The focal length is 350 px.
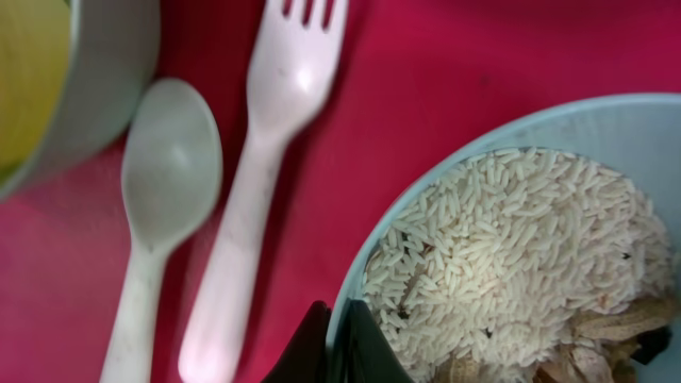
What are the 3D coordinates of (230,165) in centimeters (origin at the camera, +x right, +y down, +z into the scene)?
(-3.6, -0.8, 11.6)

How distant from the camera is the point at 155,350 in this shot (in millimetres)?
133

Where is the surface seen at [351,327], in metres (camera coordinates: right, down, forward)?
(0.003, 0.030, 0.077)

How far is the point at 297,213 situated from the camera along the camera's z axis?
0.119 m

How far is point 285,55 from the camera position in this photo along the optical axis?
10.1cm

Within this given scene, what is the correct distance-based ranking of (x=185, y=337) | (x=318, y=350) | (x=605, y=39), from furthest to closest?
(x=185, y=337), (x=605, y=39), (x=318, y=350)

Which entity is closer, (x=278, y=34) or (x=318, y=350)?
(x=318, y=350)

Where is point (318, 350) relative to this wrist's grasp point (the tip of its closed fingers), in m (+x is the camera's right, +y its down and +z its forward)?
(-0.003, -0.004, -0.029)

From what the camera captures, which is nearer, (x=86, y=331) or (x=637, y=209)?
(x=637, y=209)

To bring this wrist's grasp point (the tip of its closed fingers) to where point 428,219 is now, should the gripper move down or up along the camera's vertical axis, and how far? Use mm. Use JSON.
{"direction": "up", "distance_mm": 26}

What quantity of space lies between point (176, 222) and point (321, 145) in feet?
0.179

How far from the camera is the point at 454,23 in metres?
0.102

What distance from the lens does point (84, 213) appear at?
12.7 centimetres

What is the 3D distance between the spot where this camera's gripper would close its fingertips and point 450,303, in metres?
0.039

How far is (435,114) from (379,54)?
2.5cm

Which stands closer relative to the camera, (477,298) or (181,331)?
(477,298)

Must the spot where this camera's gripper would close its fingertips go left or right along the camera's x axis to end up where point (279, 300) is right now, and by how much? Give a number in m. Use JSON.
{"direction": "left", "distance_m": 0.021}

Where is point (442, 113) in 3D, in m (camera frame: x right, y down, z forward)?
(0.033, -0.024, 0.107)

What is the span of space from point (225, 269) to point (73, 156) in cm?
5.4

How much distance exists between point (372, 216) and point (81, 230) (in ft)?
0.357

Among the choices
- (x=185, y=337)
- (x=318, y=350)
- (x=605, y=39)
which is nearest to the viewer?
(x=318, y=350)

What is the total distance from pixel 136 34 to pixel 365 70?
0.209 feet

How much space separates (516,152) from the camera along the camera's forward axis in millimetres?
103

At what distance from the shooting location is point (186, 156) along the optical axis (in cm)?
10.8

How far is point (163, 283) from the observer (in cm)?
12.7

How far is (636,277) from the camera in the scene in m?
0.110
